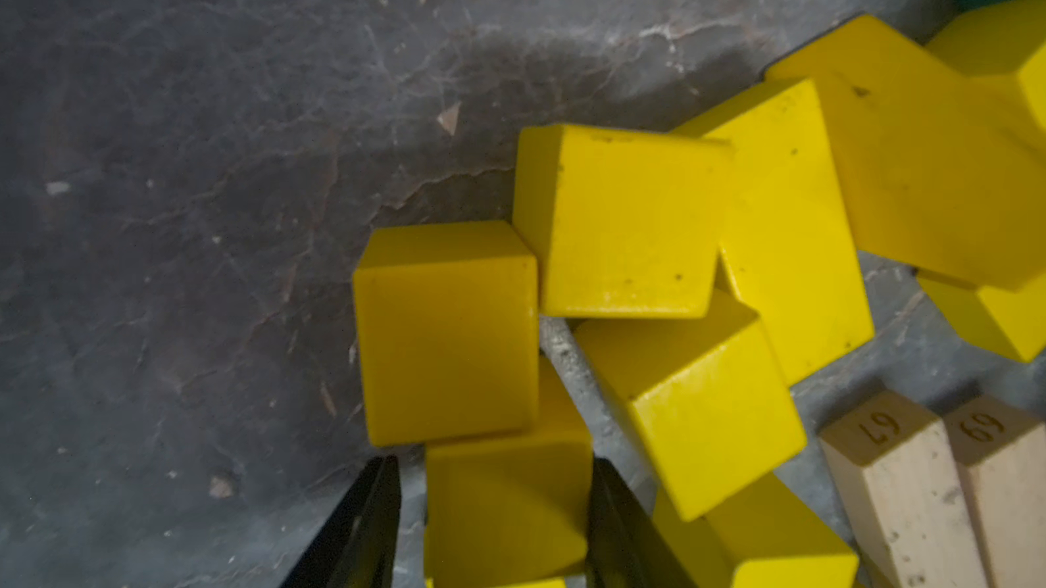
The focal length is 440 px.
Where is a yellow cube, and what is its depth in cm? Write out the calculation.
Pixel: (622, 199)
Edge pixels: (614, 317), (628, 131)
Span in pixels = sqrt((628 - 614)**2 + (317 - 131)**2) = 187 px
True span ~ 2.9 cm
Depth = focal length * true span / span in pixels = 440 * 2.9 / 187 = 6.8 cm
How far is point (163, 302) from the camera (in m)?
0.090
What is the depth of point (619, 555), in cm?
7.1
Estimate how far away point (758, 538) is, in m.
0.096
